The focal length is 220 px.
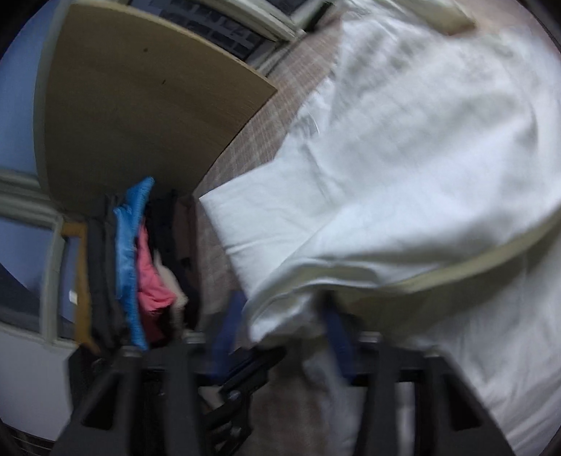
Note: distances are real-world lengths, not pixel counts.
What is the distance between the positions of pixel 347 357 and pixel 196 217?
0.408 metres

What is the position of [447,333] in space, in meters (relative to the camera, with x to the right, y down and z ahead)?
(0.107, 0.066, 0.100)

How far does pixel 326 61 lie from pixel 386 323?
1.042ft

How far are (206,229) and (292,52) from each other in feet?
1.193

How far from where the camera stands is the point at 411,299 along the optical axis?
12.6 centimetres

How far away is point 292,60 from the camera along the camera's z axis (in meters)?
0.304

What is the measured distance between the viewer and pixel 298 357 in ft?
0.595

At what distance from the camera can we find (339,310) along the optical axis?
9.1cm

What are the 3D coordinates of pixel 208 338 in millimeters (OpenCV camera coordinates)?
(-28, 42, 75)

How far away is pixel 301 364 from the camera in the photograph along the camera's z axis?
0.177m

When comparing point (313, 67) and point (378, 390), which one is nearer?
point (378, 390)

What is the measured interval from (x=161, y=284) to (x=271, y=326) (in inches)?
10.13

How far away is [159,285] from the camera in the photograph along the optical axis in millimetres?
290

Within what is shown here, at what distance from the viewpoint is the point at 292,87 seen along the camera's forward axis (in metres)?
0.287

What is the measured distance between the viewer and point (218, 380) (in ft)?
0.196

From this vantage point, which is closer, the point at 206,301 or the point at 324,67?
the point at 324,67

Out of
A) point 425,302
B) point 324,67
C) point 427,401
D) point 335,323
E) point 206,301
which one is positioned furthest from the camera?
point 206,301
